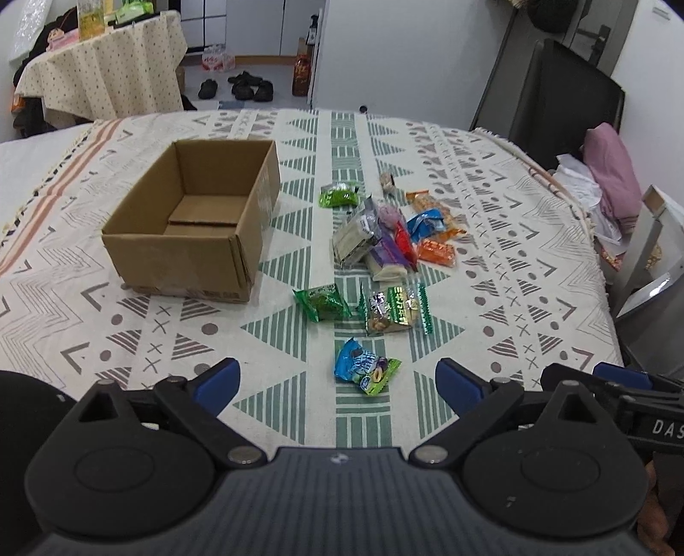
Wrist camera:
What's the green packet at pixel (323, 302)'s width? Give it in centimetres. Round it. 5 cm
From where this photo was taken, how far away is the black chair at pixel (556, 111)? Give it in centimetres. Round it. 60 cm
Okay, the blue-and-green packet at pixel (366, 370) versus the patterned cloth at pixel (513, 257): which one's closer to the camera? The blue-and-green packet
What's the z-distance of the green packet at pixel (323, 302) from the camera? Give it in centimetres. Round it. 32 cm
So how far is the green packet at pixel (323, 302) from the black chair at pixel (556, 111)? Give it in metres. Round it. 0.82 m
